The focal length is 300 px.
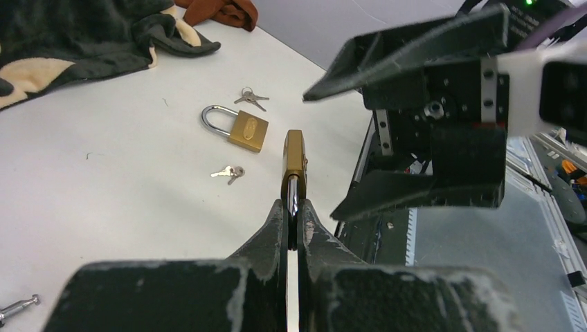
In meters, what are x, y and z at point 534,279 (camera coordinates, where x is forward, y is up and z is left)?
(0.558, -0.213, -0.444)

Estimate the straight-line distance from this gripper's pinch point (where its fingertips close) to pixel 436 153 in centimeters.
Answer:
13.9

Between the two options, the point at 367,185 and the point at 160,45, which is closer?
the point at 367,185

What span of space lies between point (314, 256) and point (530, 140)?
130.2 centimetres

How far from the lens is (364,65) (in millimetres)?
200

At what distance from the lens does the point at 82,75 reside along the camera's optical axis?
37.5cm

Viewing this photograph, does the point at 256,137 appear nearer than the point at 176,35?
Yes

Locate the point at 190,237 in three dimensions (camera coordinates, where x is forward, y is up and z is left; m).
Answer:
(0.329, -0.078, 0.119)

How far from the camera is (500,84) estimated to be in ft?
0.661

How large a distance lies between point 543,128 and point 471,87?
55mm

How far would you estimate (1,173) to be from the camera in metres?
0.287

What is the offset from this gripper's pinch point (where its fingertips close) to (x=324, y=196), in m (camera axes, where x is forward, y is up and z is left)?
(0.308, -0.027, -0.043)

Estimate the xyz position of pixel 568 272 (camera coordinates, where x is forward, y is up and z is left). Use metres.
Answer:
(0.627, -0.224, -0.572)

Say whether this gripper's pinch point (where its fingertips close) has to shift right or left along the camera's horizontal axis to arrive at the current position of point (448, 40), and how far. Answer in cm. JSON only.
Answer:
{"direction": "right", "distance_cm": 9.3}

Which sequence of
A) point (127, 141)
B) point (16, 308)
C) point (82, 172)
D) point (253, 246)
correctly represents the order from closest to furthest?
1. point (253, 246)
2. point (16, 308)
3. point (82, 172)
4. point (127, 141)

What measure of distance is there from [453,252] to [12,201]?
23.10 inches

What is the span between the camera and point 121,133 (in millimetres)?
370

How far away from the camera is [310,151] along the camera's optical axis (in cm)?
50.7

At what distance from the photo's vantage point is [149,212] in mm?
326

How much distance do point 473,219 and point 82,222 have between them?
2.102 feet

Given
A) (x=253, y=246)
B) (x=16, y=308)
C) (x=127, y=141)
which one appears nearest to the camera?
(x=253, y=246)

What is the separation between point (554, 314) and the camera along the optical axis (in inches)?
20.55

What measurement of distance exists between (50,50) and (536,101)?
50.8cm

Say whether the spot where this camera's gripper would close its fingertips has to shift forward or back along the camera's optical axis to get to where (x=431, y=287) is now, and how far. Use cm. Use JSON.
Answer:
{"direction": "back", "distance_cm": 11.6}

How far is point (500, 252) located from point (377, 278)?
66.8 centimetres

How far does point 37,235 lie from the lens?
0.269 m

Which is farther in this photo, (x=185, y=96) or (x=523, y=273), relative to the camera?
(x=523, y=273)
